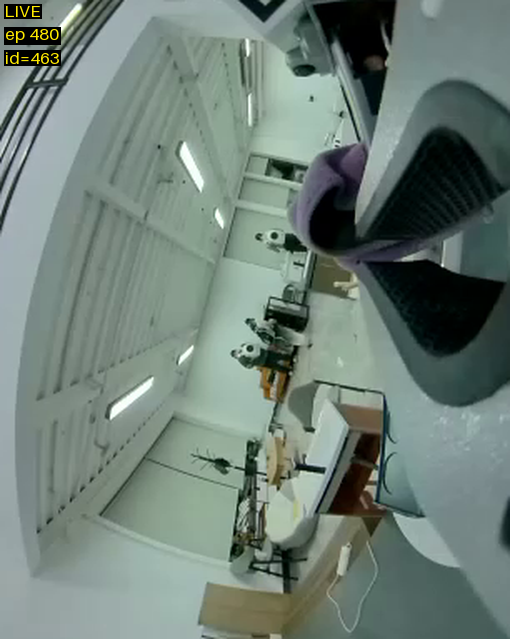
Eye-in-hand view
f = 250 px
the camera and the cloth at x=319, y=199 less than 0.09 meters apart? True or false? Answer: false
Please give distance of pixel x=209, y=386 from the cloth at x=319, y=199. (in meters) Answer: 5.79 meters
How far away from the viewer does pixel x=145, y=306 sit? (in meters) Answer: 3.58 meters
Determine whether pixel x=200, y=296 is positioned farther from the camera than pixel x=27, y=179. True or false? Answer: true
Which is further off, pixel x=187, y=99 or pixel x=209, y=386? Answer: pixel x=209, y=386
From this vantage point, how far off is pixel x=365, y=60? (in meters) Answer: 0.09 meters
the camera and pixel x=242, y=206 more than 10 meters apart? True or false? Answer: false
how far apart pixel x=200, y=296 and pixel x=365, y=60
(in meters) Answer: 5.28 meters
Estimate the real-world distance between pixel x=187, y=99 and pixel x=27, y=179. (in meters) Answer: 2.58 meters
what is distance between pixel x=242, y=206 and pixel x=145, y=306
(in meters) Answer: 2.67 meters
